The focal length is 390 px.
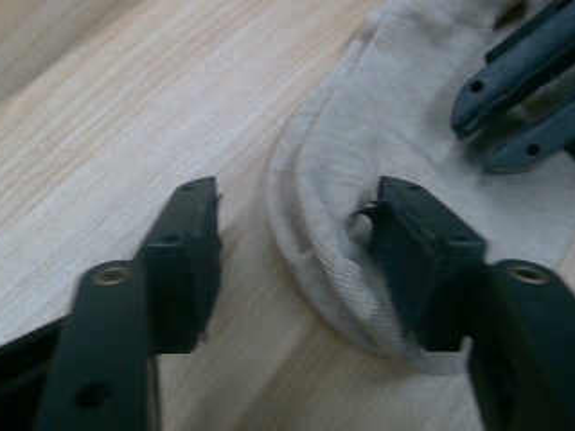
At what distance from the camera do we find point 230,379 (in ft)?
0.315

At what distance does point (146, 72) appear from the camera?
5.12 inches

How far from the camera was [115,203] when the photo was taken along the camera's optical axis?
4.36 inches

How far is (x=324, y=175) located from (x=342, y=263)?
0.027 meters

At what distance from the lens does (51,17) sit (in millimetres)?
135

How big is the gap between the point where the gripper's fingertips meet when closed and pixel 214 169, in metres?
0.032

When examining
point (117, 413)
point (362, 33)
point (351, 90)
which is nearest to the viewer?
point (117, 413)

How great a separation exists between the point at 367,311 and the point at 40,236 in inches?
3.53

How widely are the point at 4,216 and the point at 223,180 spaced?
63mm

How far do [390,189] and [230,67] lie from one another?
0.076 metres

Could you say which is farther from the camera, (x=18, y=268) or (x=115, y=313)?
(x=18, y=268)

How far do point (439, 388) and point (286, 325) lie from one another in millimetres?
41

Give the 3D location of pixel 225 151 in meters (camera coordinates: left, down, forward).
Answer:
(0.019, -0.020, 0.121)

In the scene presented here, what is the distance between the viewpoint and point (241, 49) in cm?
13.8

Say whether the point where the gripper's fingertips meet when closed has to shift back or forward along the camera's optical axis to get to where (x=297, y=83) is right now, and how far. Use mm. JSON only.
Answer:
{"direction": "forward", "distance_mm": 22}

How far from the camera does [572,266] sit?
0.116m

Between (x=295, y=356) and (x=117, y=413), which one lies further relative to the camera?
(x=295, y=356)

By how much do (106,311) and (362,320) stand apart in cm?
5.2

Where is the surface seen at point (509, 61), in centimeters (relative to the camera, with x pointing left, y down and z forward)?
(-5.8, -4.0, 10.4)

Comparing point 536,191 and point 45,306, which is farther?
point 536,191

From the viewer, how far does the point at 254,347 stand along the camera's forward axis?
9.9 centimetres

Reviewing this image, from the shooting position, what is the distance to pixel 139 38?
0.135 metres

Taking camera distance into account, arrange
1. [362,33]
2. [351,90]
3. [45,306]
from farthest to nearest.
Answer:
[362,33] → [351,90] → [45,306]

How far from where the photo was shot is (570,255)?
0.386 ft

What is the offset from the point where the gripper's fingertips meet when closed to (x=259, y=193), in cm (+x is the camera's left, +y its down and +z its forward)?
(1.3, -0.9, 0.3)

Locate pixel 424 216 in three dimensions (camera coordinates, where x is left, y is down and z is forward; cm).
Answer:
(-2.7, 0.0, 7.7)

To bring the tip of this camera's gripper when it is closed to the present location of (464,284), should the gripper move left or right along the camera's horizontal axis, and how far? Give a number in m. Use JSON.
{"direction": "right", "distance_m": 0.026}
